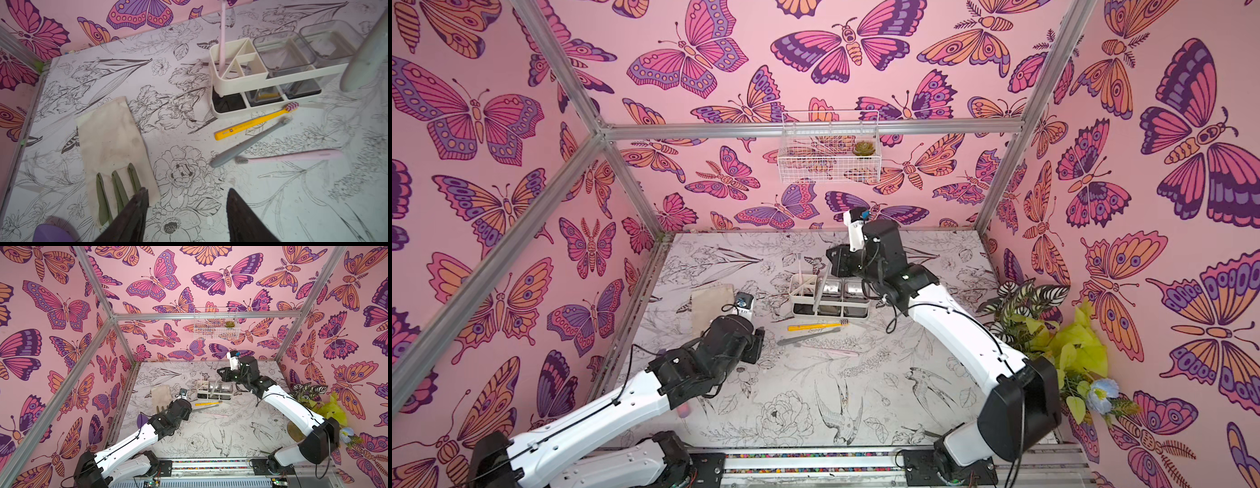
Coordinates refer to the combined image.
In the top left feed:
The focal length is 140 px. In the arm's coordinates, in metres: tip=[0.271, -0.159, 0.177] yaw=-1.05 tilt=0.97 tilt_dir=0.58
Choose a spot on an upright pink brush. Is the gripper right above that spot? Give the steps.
Upright pink brush: pixel (222, 42)
Going straight down, the gripper lands at: (196, 196)
Gap right in the picture ≈ 0.056 m
Gap up in the picture ≈ 0.211 m
Picture right, in the arm's axes = (cos(yaw), sin(yaw)) = (cos(-1.05), sin(-1.05)) = (0.498, -0.867)
Picture up, in the arm's axes = (-sin(yaw), cos(yaw)) = (0.867, 0.498)
Move = gap right × picture right + gap up × picture up = 0.056 × (0.498, -0.867) + 0.211 × (0.867, 0.498) = (0.211, 0.057) m
Target = tip + move = (0.271, -0.159) + (0.211, 0.057) = (0.482, -0.102) m
Length of the move = √(0.211² + 0.057²) = 0.219 m
Lined up (within 0.02 m)? 0.219 ≥ 0.02, so no
